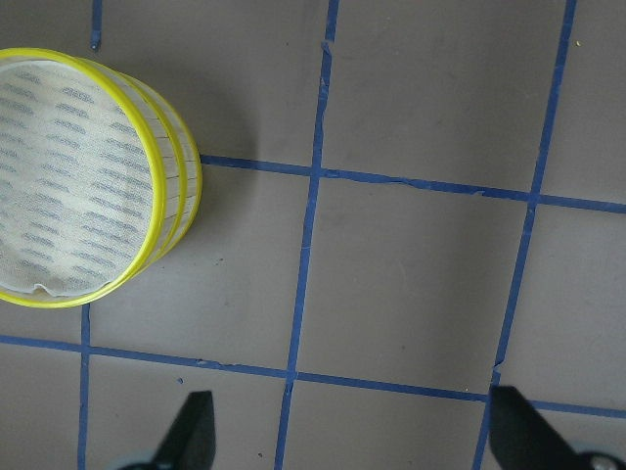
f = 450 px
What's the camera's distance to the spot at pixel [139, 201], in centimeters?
41.1 cm

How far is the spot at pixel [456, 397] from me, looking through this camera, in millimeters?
530 mm

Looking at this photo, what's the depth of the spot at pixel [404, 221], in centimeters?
49.5 cm

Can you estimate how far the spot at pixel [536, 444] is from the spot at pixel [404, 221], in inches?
15.3 in

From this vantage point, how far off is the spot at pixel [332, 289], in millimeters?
512 mm

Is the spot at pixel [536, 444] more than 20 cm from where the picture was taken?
No

